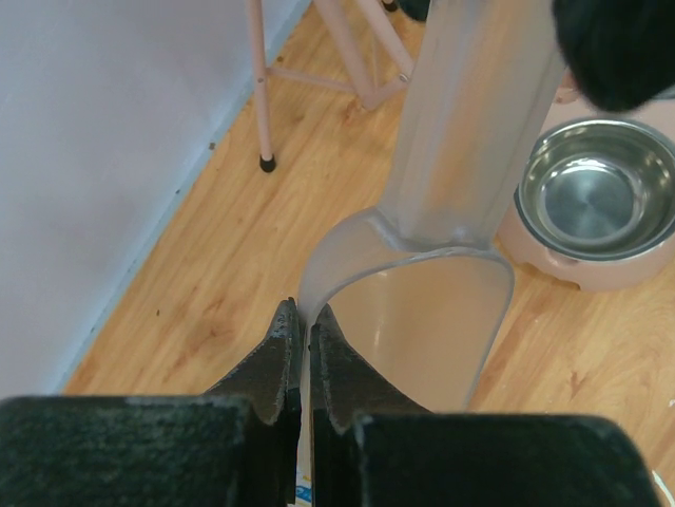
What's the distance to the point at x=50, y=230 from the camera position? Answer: 50.1 centimetres
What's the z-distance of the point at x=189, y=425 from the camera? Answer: 3.3 centimetres
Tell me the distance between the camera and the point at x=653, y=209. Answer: 41.1 centimetres
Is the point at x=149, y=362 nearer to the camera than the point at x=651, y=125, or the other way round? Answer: the point at x=651, y=125
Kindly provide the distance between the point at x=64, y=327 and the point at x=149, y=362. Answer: 12.9 centimetres
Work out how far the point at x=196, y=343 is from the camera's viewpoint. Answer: 54.9 centimetres
